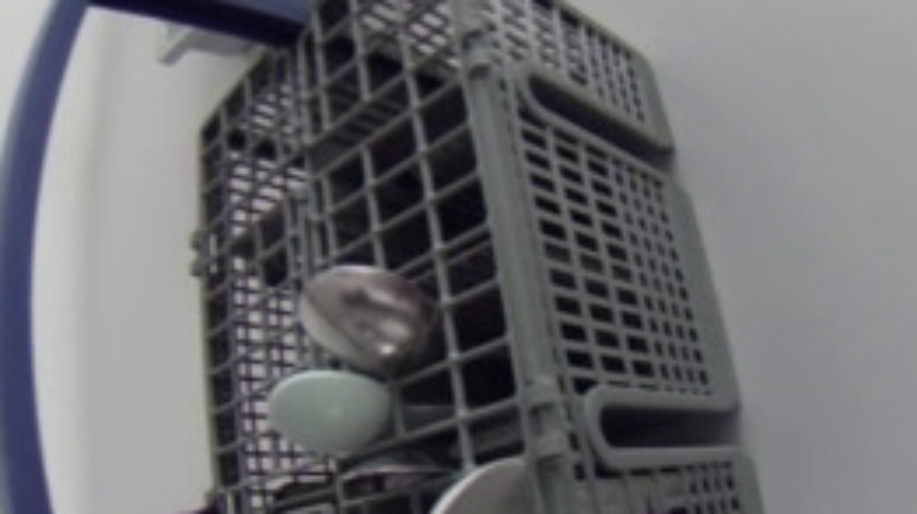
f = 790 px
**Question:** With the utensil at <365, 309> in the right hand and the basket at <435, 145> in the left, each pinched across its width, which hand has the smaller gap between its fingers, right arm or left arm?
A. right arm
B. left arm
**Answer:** A

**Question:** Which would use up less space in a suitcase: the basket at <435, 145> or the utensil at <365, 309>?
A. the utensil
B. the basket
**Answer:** A

